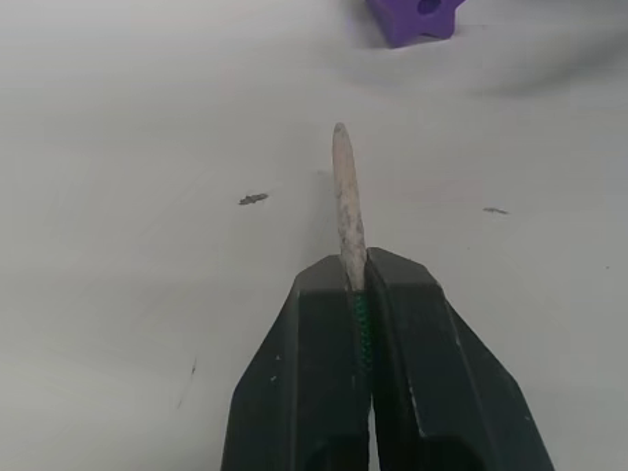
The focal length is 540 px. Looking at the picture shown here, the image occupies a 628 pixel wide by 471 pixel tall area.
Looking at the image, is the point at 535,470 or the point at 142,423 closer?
the point at 535,470

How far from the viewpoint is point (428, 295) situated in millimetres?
75

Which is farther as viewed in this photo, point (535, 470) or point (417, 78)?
point (417, 78)

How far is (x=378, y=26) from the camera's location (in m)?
0.179

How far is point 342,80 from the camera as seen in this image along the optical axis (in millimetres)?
165

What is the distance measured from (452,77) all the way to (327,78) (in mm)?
38

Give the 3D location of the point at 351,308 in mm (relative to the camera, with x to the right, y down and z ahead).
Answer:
(5, 10, 75)

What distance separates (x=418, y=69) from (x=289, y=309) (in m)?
0.117

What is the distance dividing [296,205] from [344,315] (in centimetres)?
6.9

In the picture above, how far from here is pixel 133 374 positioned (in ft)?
0.378

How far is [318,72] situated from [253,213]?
5.6 cm

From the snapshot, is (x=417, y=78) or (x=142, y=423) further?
(x=417, y=78)

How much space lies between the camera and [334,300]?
0.249ft

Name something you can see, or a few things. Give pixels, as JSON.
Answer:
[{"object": "lace", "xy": [346, 203]}]

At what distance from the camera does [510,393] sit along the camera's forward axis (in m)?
0.065

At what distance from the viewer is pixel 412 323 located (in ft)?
0.231

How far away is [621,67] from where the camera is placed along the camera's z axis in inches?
6.50

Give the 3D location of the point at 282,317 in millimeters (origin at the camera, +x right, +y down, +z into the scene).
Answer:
(-4, 12, 77)
